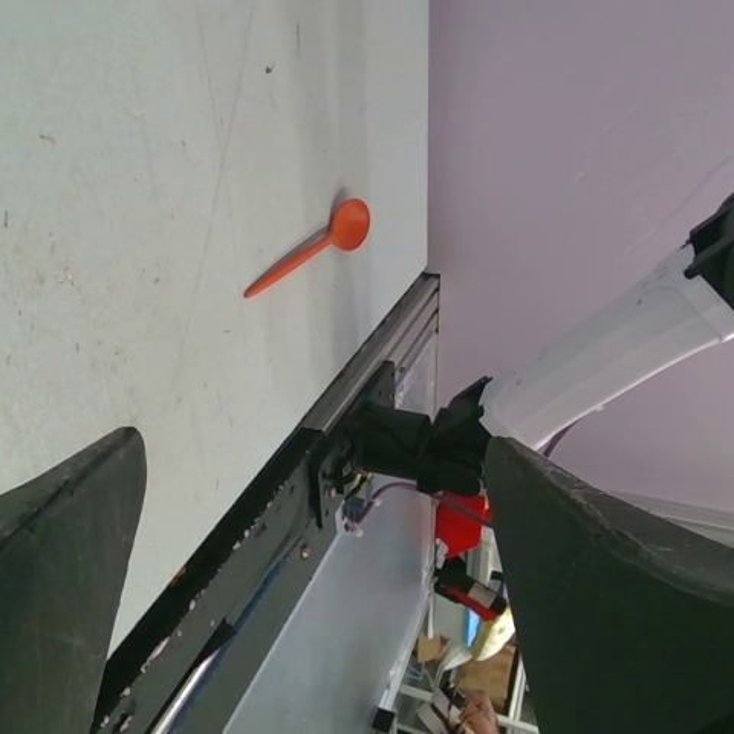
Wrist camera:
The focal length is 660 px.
L/R of the orange-red spoon seen at (352, 217) w.r.t. gripper	right
gripper approach offset of the orange-red spoon seen at (352, 217) (inches)	13.4
